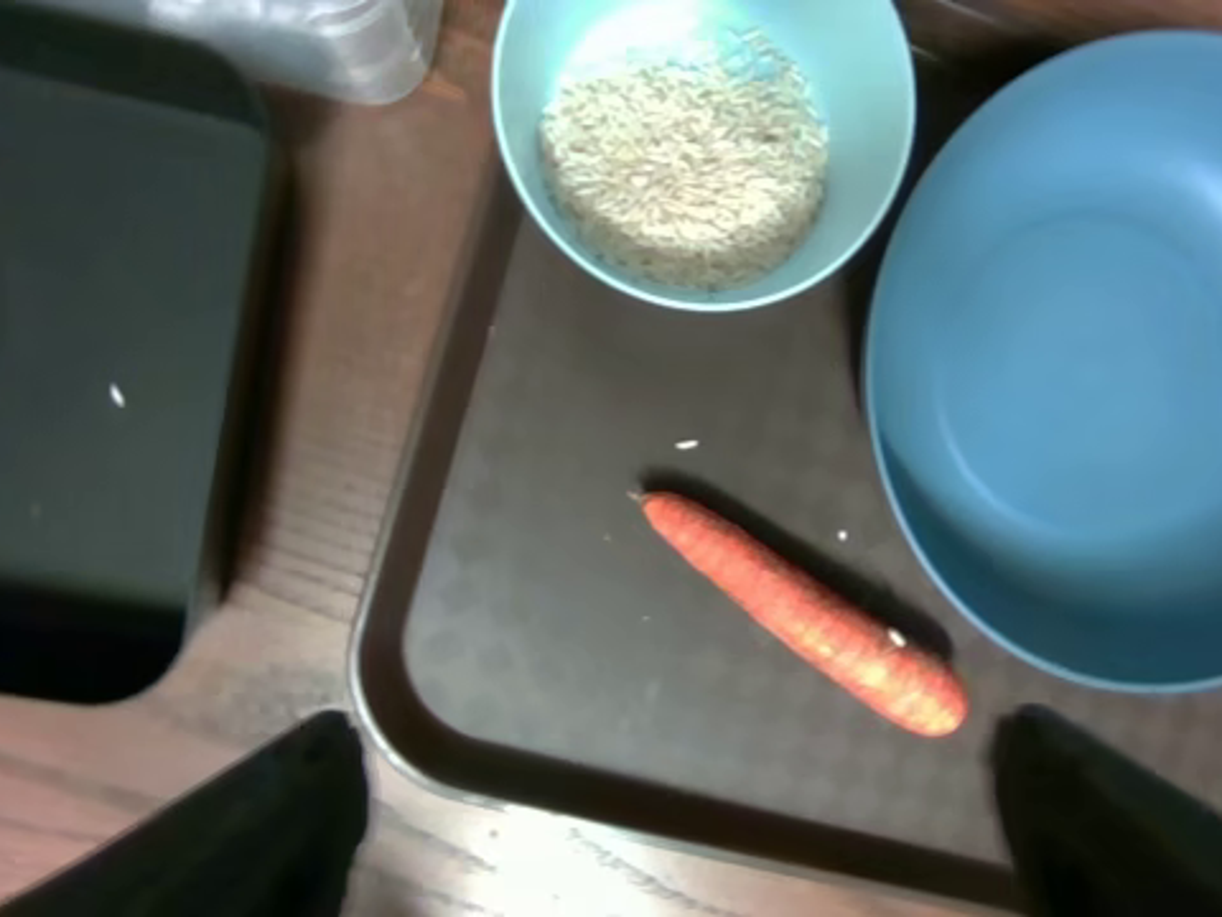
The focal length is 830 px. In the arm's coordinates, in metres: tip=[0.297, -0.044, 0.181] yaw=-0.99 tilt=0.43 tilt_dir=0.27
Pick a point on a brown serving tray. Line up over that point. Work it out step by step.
Brown serving tray: at (574, 689)
Spot straight below the gripper: (593, 530)
Error right in the image ≈ -0.007 m
Error up in the image ≈ -0.056 m
Image right, in the arm's axes = (cos(yaw), sin(yaw)) = (cos(-0.99), sin(-0.99)) = (0.549, -0.836)
Image up, in the arm's axes = (-sin(yaw), cos(yaw)) = (0.836, 0.549)
Move = error right · image right + error up · image up = -0.007 · (0.549, -0.836) + (-0.056) · (0.836, 0.549) = (-0.051, -0.025) m
New position = tip + move = (0.297, -0.044) + (-0.051, -0.025) = (0.246, -0.069) m
Length of the move = √((-0.051)² + (-0.025)²) = 0.057 m
Already lined up (within 0.02 m)? 0.057 ≥ 0.02, so no
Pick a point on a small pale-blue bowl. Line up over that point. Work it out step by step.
Small pale-blue bowl: at (851, 54)
Spot straight below the gripper: (593, 530)
Error right in the image ≈ 0.075 m
Error up in the image ≈ 0.148 m
Image right, in the arm's axes = (cos(yaw), sin(yaw)) = (cos(-0.99), sin(-0.99)) = (0.549, -0.836)
Image up, in the arm's axes = (-sin(yaw), cos(yaw)) = (0.836, 0.549)
Move = error right · image right + error up · image up = 0.075 · (0.549, -0.836) + 0.148 · (0.836, 0.549) = (0.165, 0.019) m
New position = tip + move = (0.297, -0.044) + (0.165, 0.019) = (0.462, -0.025) m
Length of the move = √(0.165² + 0.019²) = 0.166 m
Already lined up (within 0.02 m)? 0.166 ≥ 0.02, so no
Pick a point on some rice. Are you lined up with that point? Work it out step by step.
Rice: at (681, 136)
Spot straight below the gripper: (593, 530)
Error right in the image ≈ 0.025 m
Error up in the image ≈ 0.127 m
Image right, in the arm's axes = (cos(yaw), sin(yaw)) = (cos(-0.99), sin(-0.99)) = (0.549, -0.836)
Image up, in the arm's axes = (-sin(yaw), cos(yaw)) = (0.836, 0.549)
Move = error right · image right + error up · image up = 0.025 · (0.549, -0.836) + 0.127 · (0.836, 0.549) = (0.120, 0.049) m
New position = tip + move = (0.297, -0.044) + (0.120, 0.049) = (0.417, 0.005) m
Length of the move = √(0.120² + 0.049²) = 0.130 m
Lined up (within 0.02 m)? 0.130 ≥ 0.02, so no
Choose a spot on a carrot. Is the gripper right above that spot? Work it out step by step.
Carrot: at (902, 683)
Spot straight below the gripper: (593, 530)
Error right in the image ≈ 0.099 m
Error up in the image ≈ -0.047 m
Image right, in the arm's axes = (cos(yaw), sin(yaw)) = (cos(-0.99), sin(-0.99)) = (0.549, -0.836)
Image up, in the arm's axes = (-sin(yaw), cos(yaw)) = (0.836, 0.549)
Move = error right · image right + error up · image up = 0.099 · (0.549, -0.836) + (-0.047) · (0.836, 0.549) = (0.015, -0.109) m
New position = tip + move = (0.297, -0.044) + (0.015, -0.109) = (0.312, -0.153) m
Length of the move = √(0.015² + (-0.109)²) = 0.110 m
Lined up (within 0.02 m)? 0.110 ≥ 0.02, so no
